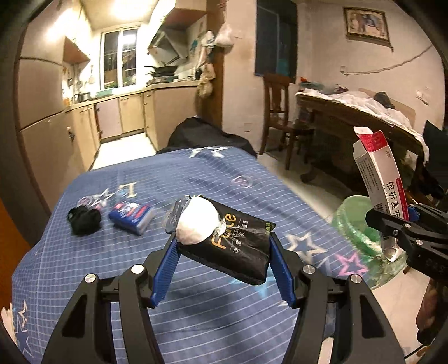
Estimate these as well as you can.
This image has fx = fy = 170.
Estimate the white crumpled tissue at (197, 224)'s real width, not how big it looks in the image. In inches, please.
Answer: ~1.0 in.
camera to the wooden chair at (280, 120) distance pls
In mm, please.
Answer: ~1703 mm.
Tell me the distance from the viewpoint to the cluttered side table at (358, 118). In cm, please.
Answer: ~61.5 cm.
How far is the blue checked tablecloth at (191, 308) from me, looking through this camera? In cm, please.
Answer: ~16.7 cm.
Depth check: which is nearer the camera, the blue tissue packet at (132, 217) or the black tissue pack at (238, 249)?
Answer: The black tissue pack.
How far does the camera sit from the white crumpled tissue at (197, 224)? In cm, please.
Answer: ~11.0 cm.
